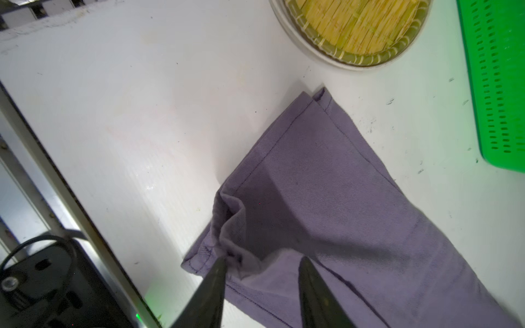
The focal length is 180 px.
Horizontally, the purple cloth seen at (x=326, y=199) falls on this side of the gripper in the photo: right
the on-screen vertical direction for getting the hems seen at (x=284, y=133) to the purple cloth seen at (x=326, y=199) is down
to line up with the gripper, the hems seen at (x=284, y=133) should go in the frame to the left.
